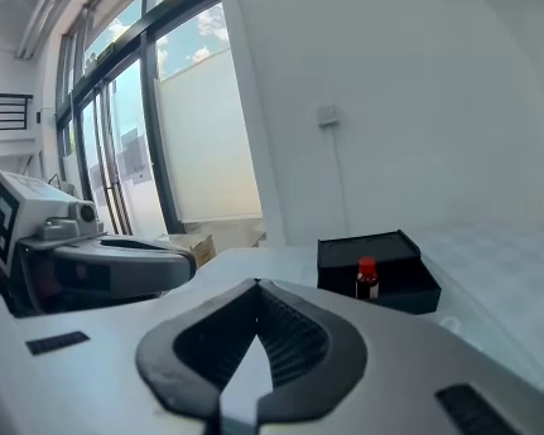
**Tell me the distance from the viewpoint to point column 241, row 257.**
74.5 cm

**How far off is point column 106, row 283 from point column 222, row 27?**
168.0 cm

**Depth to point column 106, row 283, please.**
10.0 cm

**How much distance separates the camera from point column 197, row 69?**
110.9 cm

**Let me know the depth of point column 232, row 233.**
144.5 cm

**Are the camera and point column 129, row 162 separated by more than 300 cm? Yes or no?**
no

